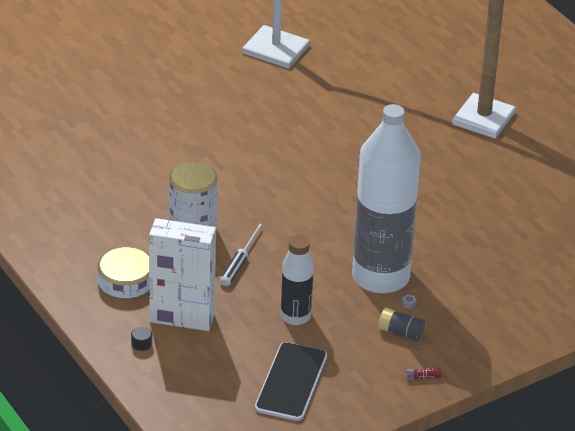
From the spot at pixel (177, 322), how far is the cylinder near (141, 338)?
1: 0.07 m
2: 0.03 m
1
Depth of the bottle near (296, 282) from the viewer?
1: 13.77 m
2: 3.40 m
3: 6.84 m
2
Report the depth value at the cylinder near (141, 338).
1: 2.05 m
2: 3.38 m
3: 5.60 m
2
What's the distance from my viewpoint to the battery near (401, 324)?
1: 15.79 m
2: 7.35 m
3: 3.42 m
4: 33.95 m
3
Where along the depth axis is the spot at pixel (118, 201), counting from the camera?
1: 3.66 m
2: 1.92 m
1
